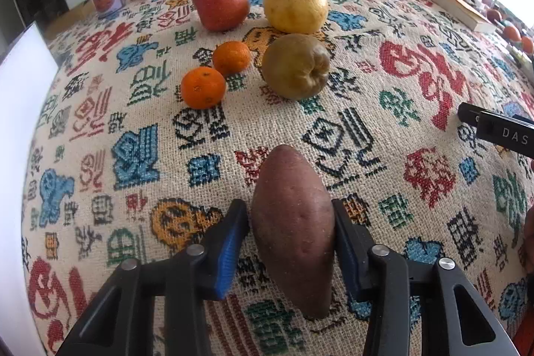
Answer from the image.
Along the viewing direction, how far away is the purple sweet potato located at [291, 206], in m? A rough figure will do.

Estimated at 0.09 metres.

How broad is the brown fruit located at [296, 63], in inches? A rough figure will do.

Looks like 2 inches.

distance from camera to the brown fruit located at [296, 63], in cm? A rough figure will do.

Around 14 centimetres.

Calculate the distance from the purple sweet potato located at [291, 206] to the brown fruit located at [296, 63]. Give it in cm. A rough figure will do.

About 9 centimetres apart.

